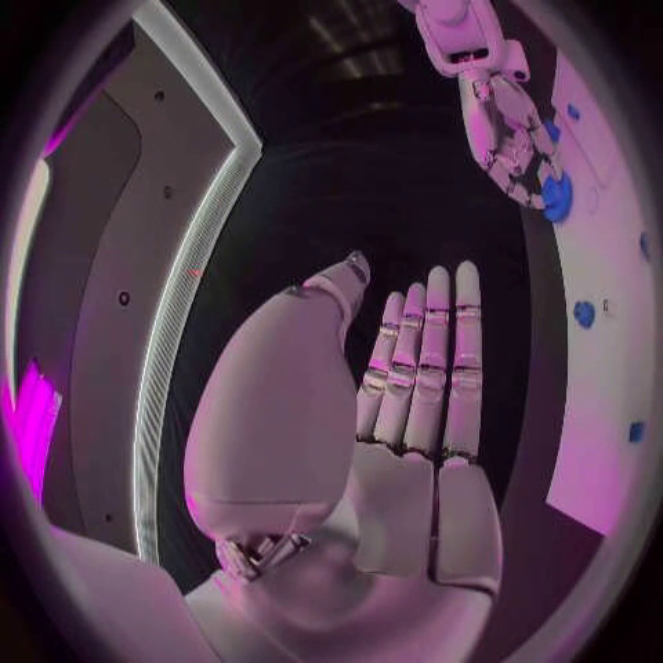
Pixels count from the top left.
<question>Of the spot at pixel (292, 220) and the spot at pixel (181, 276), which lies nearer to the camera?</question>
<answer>The spot at pixel (292, 220), it seems.</answer>
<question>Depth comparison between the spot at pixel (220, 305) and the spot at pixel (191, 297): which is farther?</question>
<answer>My answer is the spot at pixel (191, 297).</answer>
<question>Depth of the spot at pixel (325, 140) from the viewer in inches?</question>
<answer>I'd say 37.8 inches.</answer>
